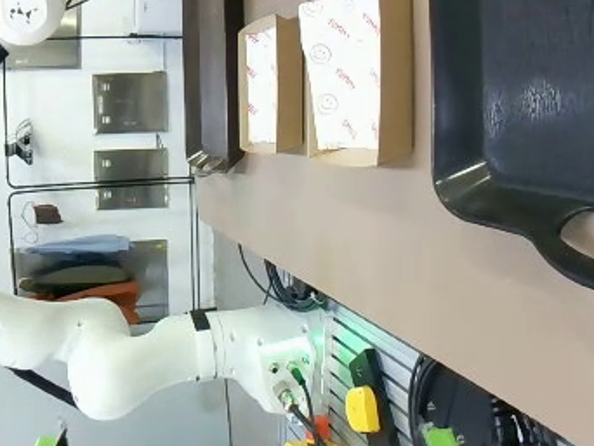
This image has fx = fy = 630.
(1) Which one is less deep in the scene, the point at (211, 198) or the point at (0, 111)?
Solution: The point at (211, 198)
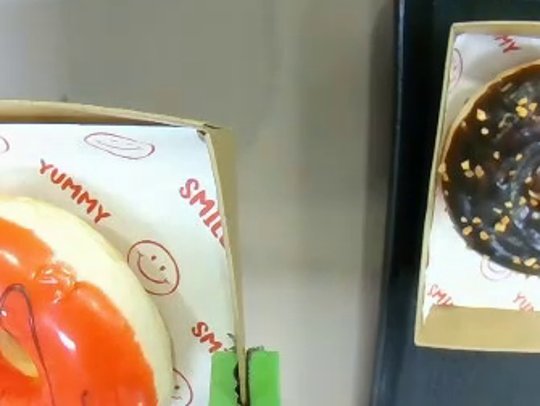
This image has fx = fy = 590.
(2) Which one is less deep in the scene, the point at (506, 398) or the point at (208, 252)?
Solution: The point at (208, 252)
